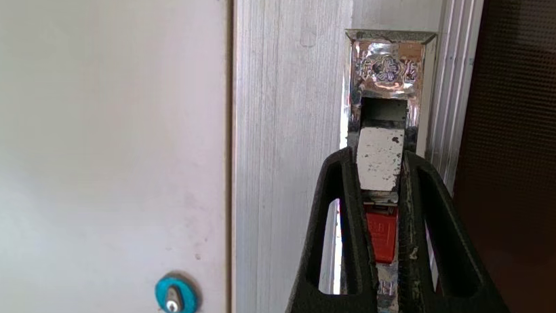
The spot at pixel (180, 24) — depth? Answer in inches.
16.4 inches
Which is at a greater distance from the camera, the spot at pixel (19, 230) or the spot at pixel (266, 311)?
the spot at pixel (19, 230)
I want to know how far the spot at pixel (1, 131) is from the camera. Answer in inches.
21.2 inches
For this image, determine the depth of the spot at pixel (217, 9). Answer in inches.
15.7 inches
